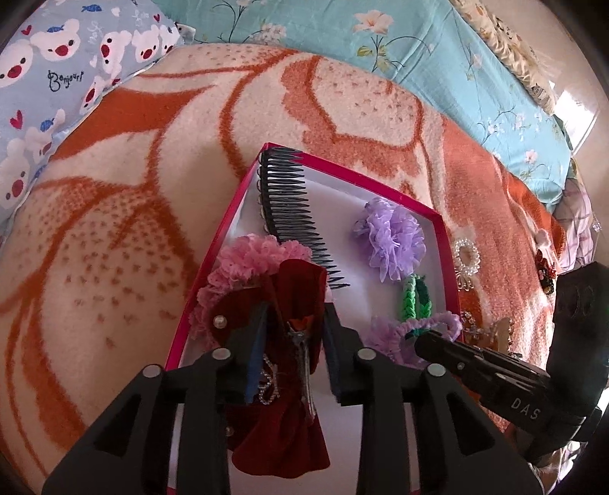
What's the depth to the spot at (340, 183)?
22.8 centimeters
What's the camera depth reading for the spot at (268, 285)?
11.9 centimeters
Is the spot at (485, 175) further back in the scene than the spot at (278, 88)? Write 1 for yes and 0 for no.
1
